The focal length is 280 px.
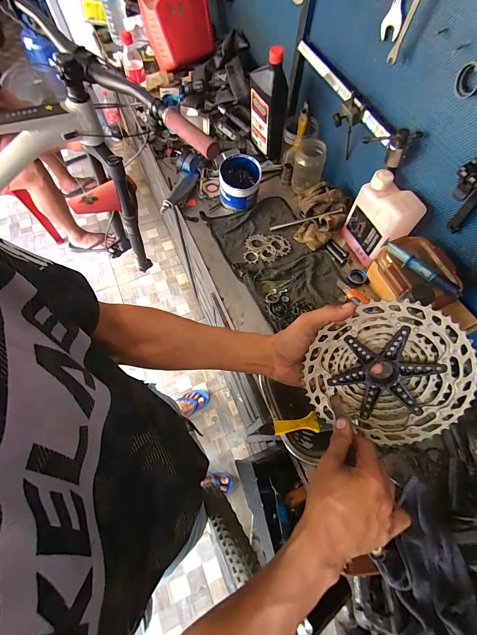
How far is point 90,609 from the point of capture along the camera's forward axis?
0.195 metres

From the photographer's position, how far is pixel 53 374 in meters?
0.212

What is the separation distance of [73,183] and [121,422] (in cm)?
196.3

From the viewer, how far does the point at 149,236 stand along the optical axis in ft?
5.731

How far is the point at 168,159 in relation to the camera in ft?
2.670

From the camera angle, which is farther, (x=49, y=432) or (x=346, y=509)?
(x=346, y=509)

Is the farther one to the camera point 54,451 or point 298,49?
point 298,49

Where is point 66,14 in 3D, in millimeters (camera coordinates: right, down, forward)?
(-777, -1375, 1277)

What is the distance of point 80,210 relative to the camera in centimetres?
83.0

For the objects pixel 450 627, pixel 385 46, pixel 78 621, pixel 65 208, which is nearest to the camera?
pixel 78 621

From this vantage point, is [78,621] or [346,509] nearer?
[78,621]

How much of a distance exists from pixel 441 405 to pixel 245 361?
250 mm

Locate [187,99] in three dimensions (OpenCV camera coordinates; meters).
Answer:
(-0.156, -0.661, 0.855)

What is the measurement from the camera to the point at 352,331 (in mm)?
355

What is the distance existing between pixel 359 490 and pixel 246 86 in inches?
38.66

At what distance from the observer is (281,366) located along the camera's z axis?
373 mm

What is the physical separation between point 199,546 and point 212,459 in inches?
12.30

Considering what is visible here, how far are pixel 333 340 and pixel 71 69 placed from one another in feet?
2.408

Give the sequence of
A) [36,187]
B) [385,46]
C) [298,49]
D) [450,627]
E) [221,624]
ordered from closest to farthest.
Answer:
[221,624]
[450,627]
[385,46]
[298,49]
[36,187]

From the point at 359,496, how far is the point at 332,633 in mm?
805

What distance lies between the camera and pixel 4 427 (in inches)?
6.60

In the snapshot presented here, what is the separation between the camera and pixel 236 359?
382 mm

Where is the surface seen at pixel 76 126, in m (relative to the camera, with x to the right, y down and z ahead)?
(-0.372, -0.438, 0.646)
